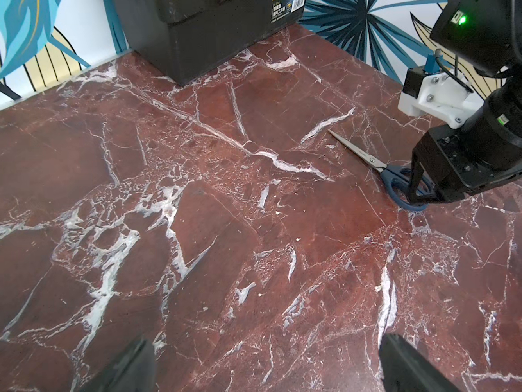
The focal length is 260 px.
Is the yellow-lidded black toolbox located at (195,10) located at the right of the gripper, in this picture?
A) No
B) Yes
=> A
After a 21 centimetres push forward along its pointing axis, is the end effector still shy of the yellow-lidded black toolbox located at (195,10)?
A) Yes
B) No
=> A
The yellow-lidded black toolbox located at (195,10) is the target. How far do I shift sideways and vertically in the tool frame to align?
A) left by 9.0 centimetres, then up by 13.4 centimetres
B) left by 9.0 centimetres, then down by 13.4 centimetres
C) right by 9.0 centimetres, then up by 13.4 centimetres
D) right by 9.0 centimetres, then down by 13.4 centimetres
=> A
